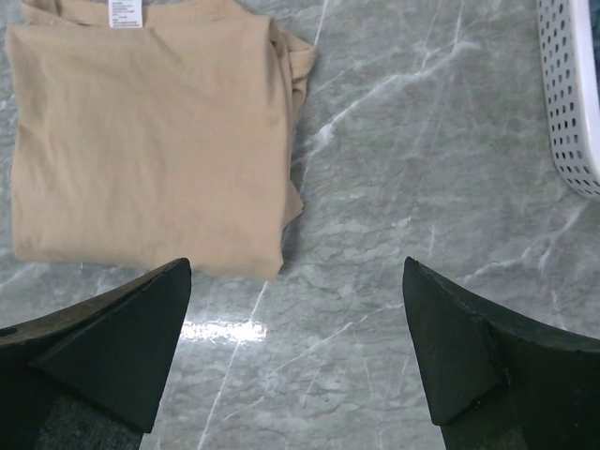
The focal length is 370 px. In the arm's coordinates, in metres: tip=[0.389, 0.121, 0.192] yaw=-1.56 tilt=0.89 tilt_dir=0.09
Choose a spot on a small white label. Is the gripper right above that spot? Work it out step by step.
Small white label: at (119, 19)
Going straight down, the gripper lands at: (323, 245)
Gap right in the picture ~ -0.184 m
Gap up in the picture ~ 0.207 m
Picture right, in the arm's axes = (cos(yaw), sin(yaw)) = (cos(-1.56), sin(-1.56)) = (0.011, -1.000)
Picture up, in the arm's axes = (-sin(yaw), cos(yaw)) = (1.000, 0.011)
Move = gap right * picture right + gap up * picture up = -0.184 * (0.011, -1.000) + 0.207 * (1.000, 0.011) = (0.205, 0.186) m
Goal = tip + move = (0.389, 0.121) + (0.205, 0.186) = (0.594, 0.307) m
Length of the move = sqrt(0.205**2 + 0.186**2) = 0.277 m
Lined up (within 0.02 m)? 0.277 >= 0.02, so no
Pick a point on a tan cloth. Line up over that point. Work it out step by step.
Tan cloth: at (157, 126)
Going straight down, the gripper lands at: (323, 245)
Gap right in the picture ~ -0.141 m
Gap up in the picture ~ 0.105 m
Picture right, in the arm's axes = (cos(yaw), sin(yaw)) = (cos(-1.56), sin(-1.56)) = (0.011, -1.000)
Picture up, in the arm's axes = (-sin(yaw), cos(yaw)) = (1.000, 0.011)
Move = gap right * picture right + gap up * picture up = -0.141 * (0.011, -1.000) + 0.105 * (1.000, 0.011) = (0.103, 0.142) m
Goal = tip + move = (0.389, 0.121) + (0.103, 0.142) = (0.492, 0.263) m
Length of the move = sqrt(0.103**2 + 0.142**2) = 0.175 m
Lined up before moving (within 0.02 m)? 0.175 >= 0.02, so no
